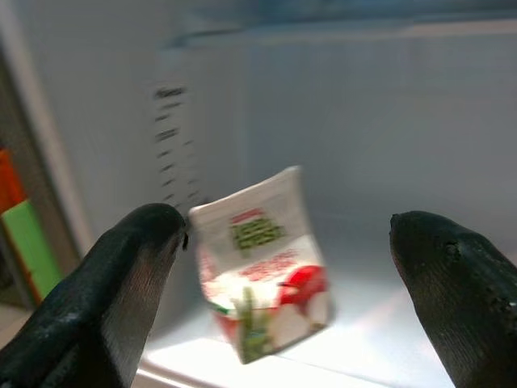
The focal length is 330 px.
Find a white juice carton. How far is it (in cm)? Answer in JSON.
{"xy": [262, 275], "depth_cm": 20.2}
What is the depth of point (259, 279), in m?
0.201
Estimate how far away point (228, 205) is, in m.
0.183
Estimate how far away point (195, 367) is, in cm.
21.8
